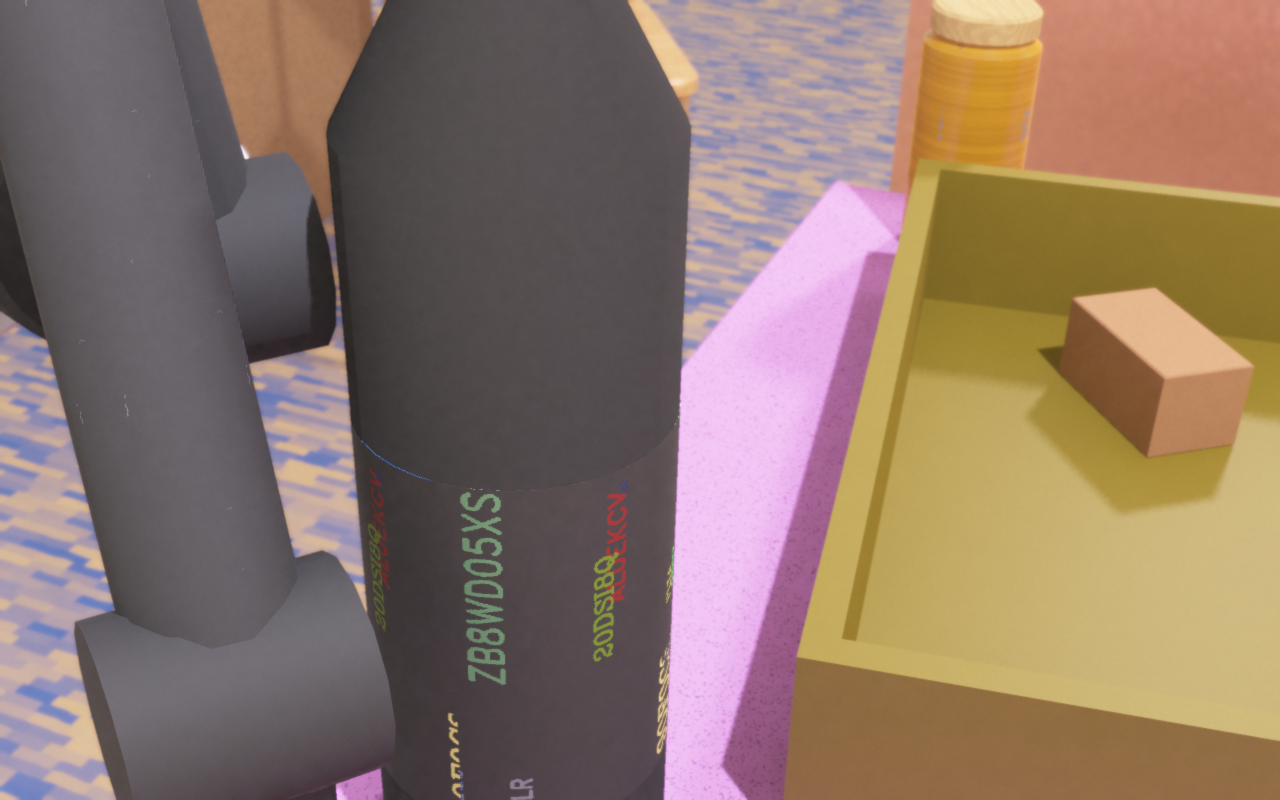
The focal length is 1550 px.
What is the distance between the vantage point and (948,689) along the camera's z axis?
1.455 feet

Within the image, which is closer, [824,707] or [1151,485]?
[824,707]

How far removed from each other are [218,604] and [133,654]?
2.0 cm

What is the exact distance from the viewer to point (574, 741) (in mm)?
425

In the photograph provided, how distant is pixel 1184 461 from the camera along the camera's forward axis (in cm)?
68.0

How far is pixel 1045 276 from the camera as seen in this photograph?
2.587 ft

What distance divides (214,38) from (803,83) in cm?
154.4

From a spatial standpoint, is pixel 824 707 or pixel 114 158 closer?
pixel 114 158

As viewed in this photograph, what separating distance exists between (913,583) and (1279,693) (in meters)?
0.135

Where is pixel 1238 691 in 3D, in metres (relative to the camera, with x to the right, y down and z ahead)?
(0.212, 0.103, 0.550)

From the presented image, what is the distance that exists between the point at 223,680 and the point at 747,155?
292.5 centimetres

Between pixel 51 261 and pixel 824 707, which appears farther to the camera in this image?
pixel 824 707

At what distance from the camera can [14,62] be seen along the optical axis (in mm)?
322

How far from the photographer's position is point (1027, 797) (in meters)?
0.456

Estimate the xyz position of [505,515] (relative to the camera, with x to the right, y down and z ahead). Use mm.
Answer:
(-33, 28, 382)

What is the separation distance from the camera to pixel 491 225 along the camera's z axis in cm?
34.3

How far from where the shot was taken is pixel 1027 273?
0.790 m
